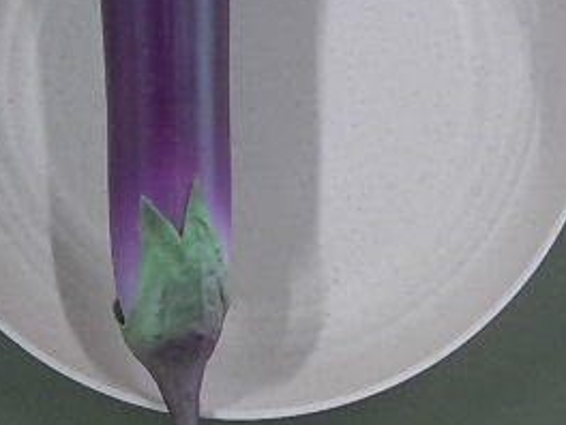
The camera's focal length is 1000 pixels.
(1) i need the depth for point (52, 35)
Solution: 342 millimetres
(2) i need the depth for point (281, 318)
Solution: 328 millimetres
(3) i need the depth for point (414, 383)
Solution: 332 millimetres
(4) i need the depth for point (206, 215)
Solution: 296 millimetres
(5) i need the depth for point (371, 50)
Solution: 336 millimetres
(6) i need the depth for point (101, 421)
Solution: 336 millimetres
